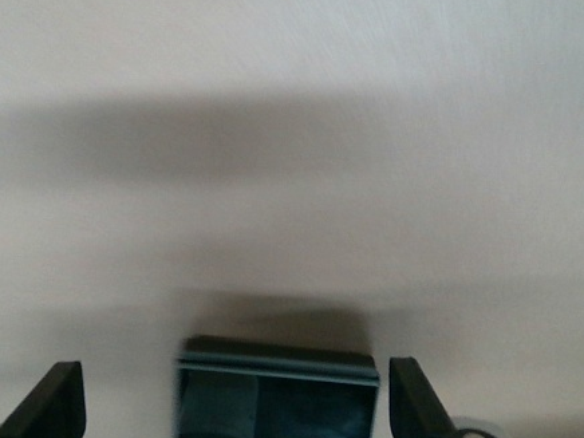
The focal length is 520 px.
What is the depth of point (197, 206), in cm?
17.6
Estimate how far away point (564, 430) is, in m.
0.189
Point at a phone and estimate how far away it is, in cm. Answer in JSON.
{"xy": [275, 419], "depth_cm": 17.3}
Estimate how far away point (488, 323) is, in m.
0.181
